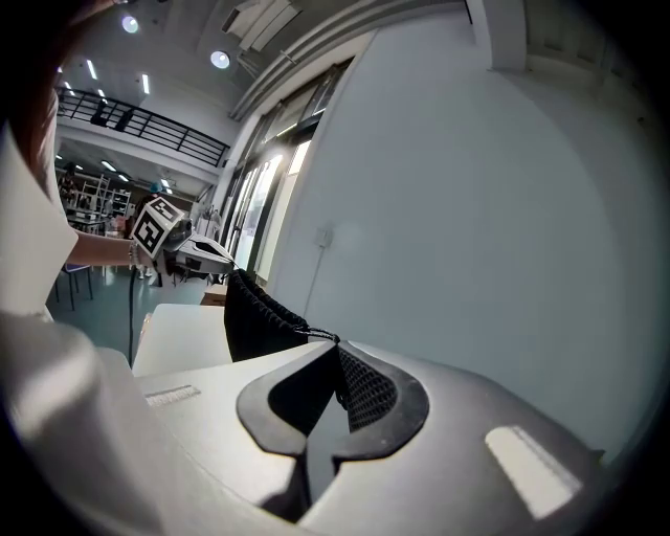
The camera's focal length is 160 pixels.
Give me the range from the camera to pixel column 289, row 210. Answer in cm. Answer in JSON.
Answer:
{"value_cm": 97.0}
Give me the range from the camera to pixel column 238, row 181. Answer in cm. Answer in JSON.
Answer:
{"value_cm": 297.4}
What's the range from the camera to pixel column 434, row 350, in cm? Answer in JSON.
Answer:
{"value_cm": 42.6}
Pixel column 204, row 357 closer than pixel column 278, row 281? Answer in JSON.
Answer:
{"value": true}
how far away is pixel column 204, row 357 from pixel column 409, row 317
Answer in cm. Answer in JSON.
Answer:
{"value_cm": 70.0}
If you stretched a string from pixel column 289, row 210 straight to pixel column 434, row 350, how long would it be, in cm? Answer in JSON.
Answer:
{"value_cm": 103.5}
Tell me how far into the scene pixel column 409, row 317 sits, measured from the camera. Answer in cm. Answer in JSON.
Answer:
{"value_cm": 49.4}
